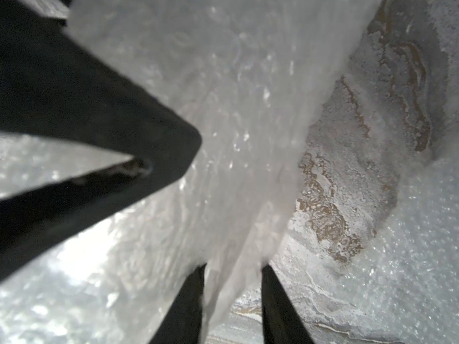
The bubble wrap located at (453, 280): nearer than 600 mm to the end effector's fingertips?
yep
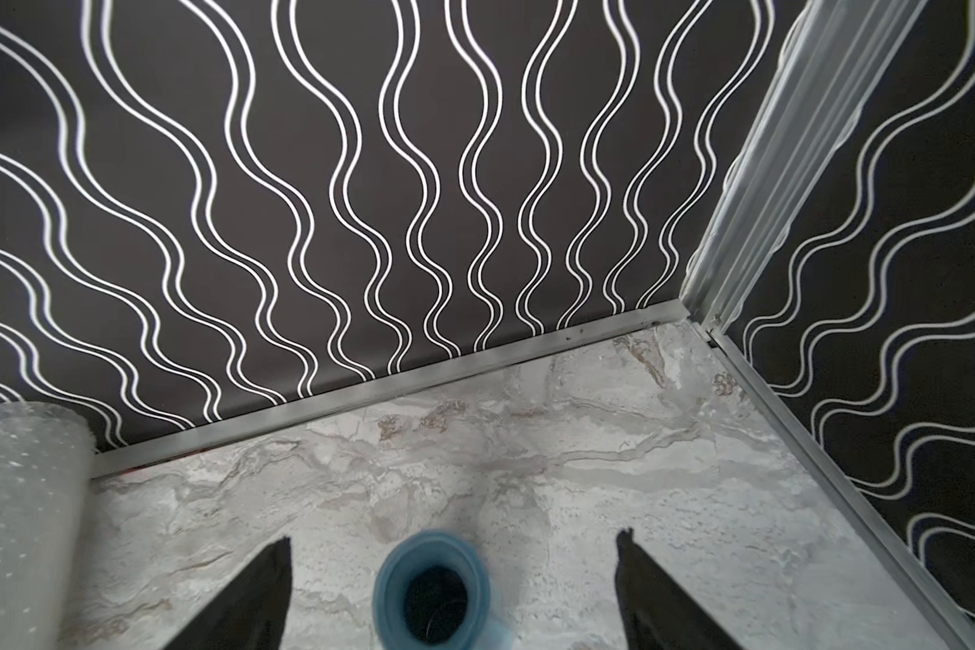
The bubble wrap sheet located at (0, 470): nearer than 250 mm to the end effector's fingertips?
nope
